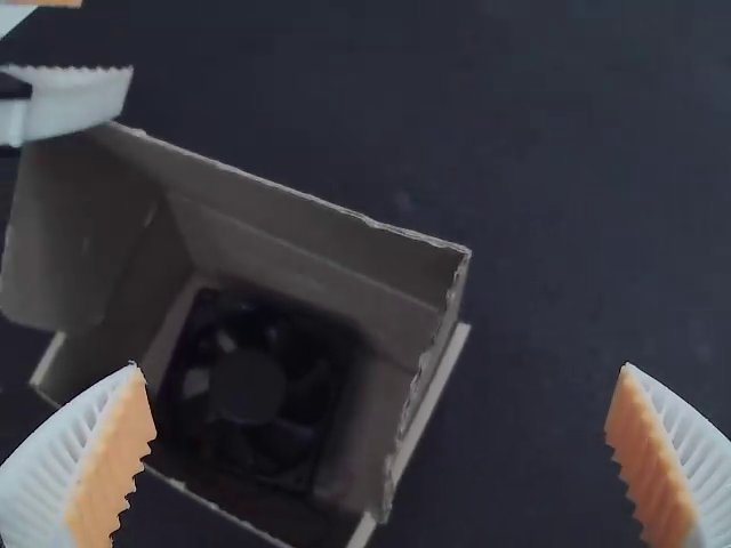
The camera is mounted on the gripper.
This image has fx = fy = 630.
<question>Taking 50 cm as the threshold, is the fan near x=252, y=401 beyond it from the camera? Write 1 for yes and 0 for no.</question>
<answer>0</answer>
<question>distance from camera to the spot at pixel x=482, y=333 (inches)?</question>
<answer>15.2 in</answer>
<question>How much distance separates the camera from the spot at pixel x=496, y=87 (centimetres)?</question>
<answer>49.0 cm</answer>
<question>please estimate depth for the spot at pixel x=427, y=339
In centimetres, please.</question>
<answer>32.3 cm</answer>
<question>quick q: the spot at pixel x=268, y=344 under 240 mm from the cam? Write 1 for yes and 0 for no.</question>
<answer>0</answer>
